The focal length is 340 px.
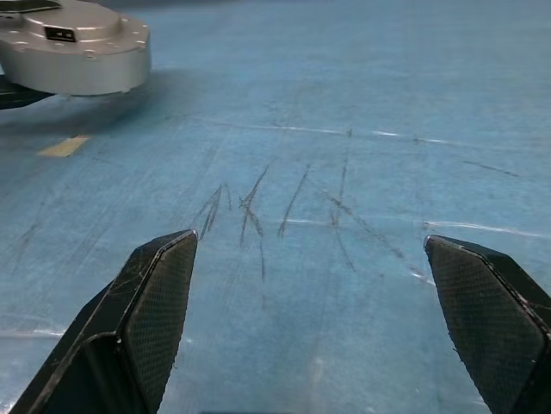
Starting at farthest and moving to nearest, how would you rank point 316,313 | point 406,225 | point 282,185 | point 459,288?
point 282,185 > point 406,225 > point 316,313 > point 459,288

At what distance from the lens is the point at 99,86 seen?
0.691ft

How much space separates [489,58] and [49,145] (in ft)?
1.089

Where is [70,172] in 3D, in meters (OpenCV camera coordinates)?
(-0.130, -0.023, 0.214)

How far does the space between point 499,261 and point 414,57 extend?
0.244 m

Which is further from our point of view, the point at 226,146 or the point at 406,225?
the point at 226,146

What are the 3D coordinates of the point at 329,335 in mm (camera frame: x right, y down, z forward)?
(21, 47, 126)

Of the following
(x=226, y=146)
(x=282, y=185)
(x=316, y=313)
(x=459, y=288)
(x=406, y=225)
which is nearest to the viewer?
(x=459, y=288)

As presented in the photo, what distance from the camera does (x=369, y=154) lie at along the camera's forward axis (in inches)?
7.63

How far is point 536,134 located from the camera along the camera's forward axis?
0.189 m

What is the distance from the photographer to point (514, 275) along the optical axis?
0.237 ft

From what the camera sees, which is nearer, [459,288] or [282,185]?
[459,288]

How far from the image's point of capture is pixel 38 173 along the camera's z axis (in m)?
0.217

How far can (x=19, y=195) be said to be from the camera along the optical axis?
20.3 centimetres

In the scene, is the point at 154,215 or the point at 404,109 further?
the point at 404,109

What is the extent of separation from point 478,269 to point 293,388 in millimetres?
73

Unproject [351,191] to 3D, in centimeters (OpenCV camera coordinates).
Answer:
(4.1, -0.9, 17.5)

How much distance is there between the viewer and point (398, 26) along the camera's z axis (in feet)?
1.047

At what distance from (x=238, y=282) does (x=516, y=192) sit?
0.456 feet

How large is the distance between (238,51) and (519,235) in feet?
0.920

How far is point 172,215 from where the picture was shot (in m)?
0.178

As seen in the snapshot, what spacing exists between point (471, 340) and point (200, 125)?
0.207m

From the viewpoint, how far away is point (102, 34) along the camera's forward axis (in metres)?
0.210
